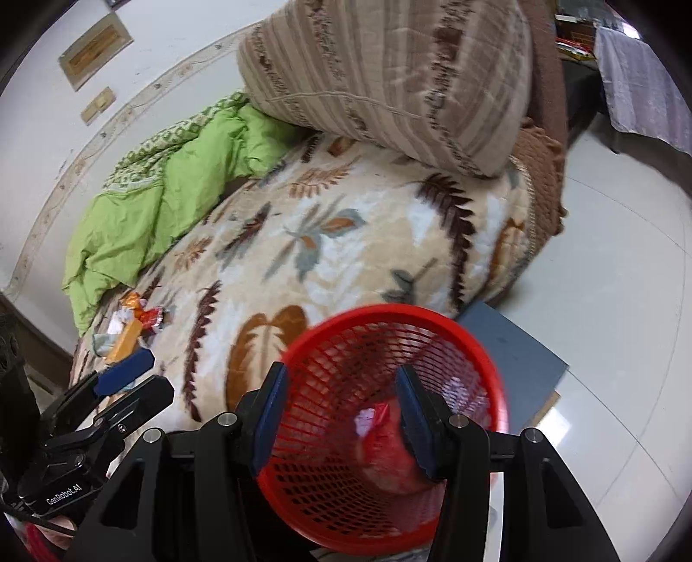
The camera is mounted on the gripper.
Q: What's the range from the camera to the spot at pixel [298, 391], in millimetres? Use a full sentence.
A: In camera coordinates, the spot at pixel [298, 391] has a depth of 252 millimetres.
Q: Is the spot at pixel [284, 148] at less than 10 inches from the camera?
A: No
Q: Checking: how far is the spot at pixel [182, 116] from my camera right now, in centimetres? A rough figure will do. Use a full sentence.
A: From where the picture was taken, the spot at pixel [182, 116] is about 74 centimetres away.
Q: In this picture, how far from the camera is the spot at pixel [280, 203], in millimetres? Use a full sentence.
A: The range from the camera to the spot at pixel [280, 203] is 497 millimetres.
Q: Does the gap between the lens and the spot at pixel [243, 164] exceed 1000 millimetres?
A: No
